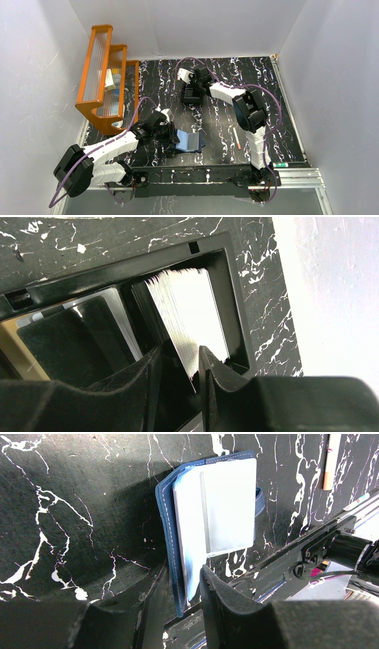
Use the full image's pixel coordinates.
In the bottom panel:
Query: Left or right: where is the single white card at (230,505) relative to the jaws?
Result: Right for the single white card at (230,505).
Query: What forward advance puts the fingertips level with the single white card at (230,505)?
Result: 7 centimeters or so.
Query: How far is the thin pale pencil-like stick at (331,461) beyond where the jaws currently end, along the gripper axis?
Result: The thin pale pencil-like stick at (331,461): 20 centimeters.
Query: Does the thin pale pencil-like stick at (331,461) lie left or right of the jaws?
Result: Right for the thin pale pencil-like stick at (331,461).
